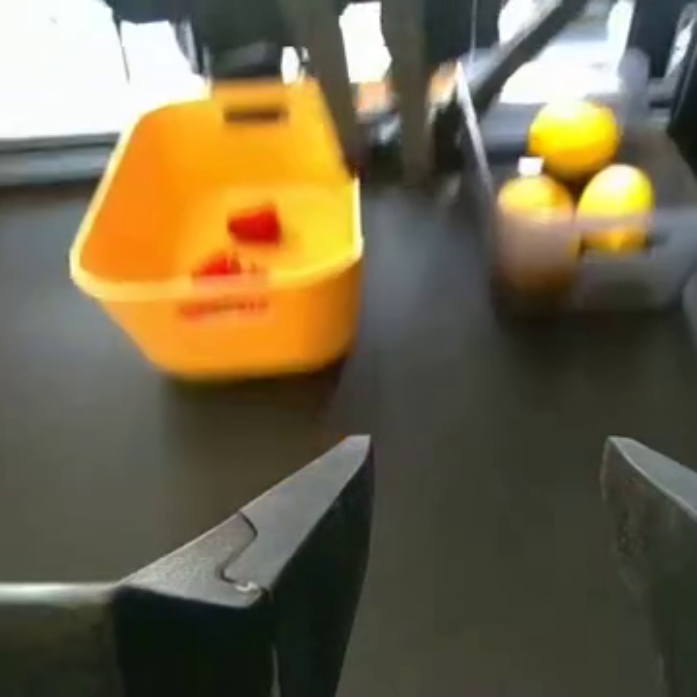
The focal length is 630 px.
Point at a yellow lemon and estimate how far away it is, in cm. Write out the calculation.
Position in the image: (575, 132)
Endpoints: (529, 140), (618, 140)
Span in pixels = 618 - 529 = 89 px
Actual span ~ 6.3 cm
Depth = focal length * actual span / span in pixels = 630 * 6.3 / 89 = 44.6 cm
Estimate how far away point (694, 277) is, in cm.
41.1
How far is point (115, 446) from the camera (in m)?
0.32
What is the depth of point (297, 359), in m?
0.34
